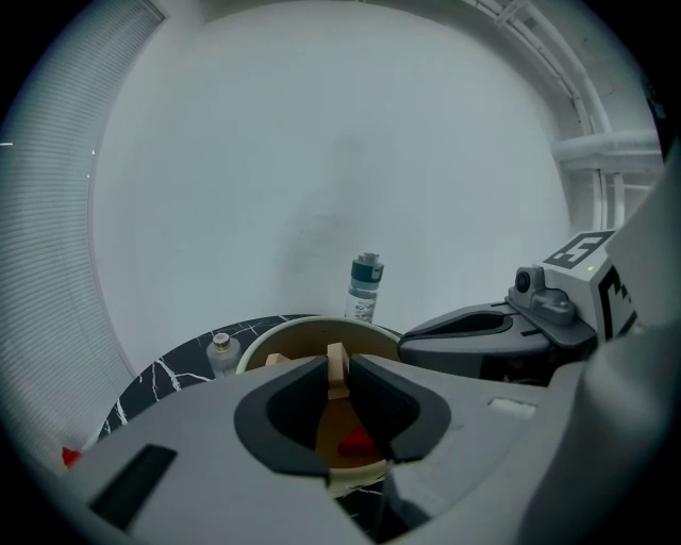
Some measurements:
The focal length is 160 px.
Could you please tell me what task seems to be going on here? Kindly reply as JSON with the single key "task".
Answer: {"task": "using a gripper to move a wooden block into or out of a round container"}
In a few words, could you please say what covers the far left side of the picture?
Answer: Window blinds with horizontal slats
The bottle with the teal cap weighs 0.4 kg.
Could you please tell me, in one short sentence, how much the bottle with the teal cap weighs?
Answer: The bottle with the teal cap weighs 0.4 kg.
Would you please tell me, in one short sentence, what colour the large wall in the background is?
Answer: The wall is white.
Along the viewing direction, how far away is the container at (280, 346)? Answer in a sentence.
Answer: The camera sees the container at (280, 346) at a depth of 18.2 centimetres.
